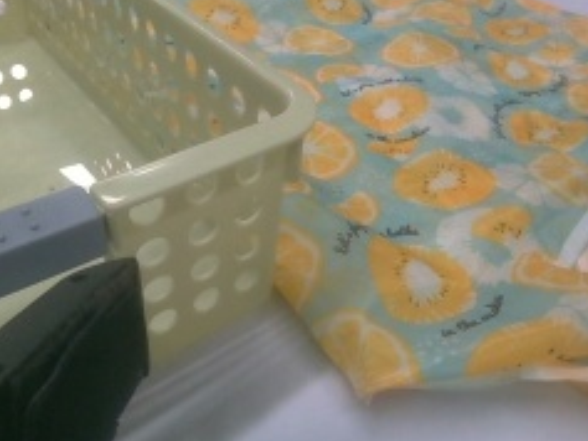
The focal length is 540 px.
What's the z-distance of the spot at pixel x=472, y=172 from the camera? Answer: Somewhere near 0.258 m.
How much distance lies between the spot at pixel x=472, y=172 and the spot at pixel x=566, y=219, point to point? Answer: Roughly 0.049 m in a straight line.
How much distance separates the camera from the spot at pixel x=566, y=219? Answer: Estimated at 0.231 m.
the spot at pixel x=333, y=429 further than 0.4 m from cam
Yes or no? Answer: no
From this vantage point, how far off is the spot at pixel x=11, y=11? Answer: Looks like 0.335 m.
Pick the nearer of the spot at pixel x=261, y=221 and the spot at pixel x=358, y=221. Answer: The spot at pixel x=261, y=221, I think.
